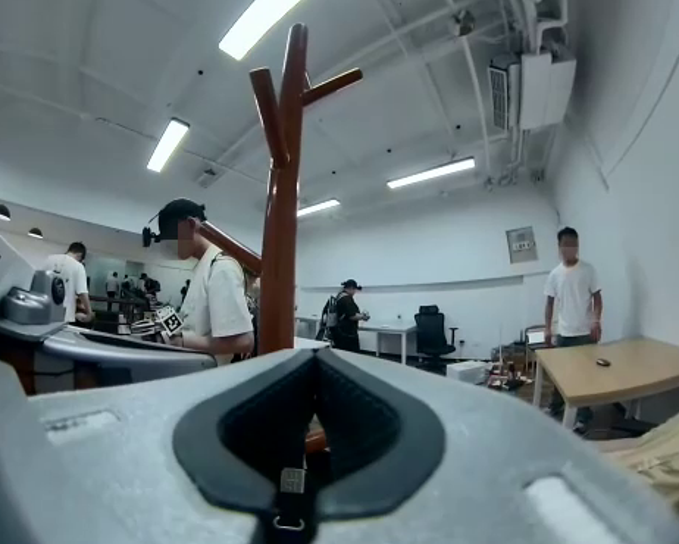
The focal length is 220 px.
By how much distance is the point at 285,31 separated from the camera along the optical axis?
1.282 meters

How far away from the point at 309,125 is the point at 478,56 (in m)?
2.181

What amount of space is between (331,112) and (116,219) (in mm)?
3986

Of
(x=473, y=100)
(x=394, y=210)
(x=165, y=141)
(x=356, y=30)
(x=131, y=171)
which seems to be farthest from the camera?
(x=394, y=210)

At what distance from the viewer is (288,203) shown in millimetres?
193

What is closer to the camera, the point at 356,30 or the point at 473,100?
the point at 356,30

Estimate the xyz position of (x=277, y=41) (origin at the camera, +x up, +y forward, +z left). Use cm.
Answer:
(216.8, 137.9, 54.5)

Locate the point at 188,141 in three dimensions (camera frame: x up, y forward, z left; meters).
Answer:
(2.019, 2.663, 2.391)

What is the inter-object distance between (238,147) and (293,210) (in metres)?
3.697

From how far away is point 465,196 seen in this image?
387.7 cm

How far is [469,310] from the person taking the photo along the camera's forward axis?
3848 mm

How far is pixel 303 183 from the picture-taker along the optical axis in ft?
13.436

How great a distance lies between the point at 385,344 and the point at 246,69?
17.319ft

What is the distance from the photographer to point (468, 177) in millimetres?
3543

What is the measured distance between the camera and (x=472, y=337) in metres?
3.786

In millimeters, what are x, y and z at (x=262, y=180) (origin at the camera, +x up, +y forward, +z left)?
(1785, 3927, 1507)

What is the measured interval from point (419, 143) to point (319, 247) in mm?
3492

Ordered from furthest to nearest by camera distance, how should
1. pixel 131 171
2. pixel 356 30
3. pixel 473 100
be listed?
pixel 131 171, pixel 473 100, pixel 356 30

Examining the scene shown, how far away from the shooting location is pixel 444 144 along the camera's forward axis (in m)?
2.924

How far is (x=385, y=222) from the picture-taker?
477.6 cm

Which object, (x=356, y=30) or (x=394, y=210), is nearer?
(x=356, y=30)

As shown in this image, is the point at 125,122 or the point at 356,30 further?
the point at 125,122

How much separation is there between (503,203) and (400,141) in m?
2.289
